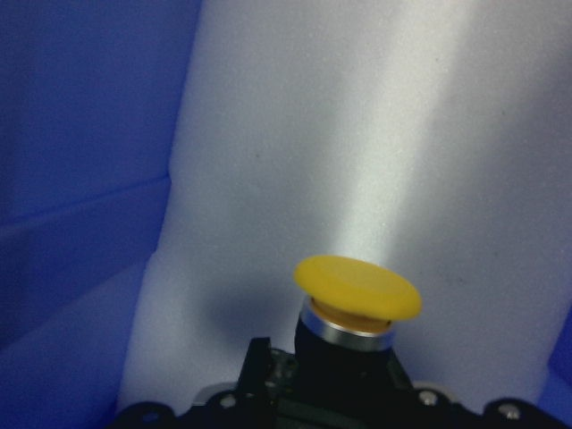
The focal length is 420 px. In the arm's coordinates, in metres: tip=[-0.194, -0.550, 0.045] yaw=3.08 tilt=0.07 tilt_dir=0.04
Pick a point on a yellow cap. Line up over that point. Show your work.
Yellow cap: at (358, 288)
Where the gripper would land: (318, 340)
Offset right in the image ≈ 0.015 m
Offset up in the image ≈ 0.034 m
Image right, in the arm's axes = (cos(yaw), sin(yaw)) = (cos(3.08), sin(3.08)) = (-0.998, 0.062)
Image up, in the arm's axes = (-sin(yaw), cos(yaw)) = (-0.062, -0.998)
Move = offset right × image right + offset up × image up = 0.015 × (-0.998, 0.062) + 0.034 × (-0.062, -0.998) = (-0.017, -0.033) m
Target = tip + move = (-0.194, -0.550) + (-0.017, -0.033) = (-0.211, -0.583) m
Length of the move = √((-0.017)² + (-0.033)²) = 0.037 m
Lined up before the move (within 0.02 m)? 0.037 ≥ 0.02, so no
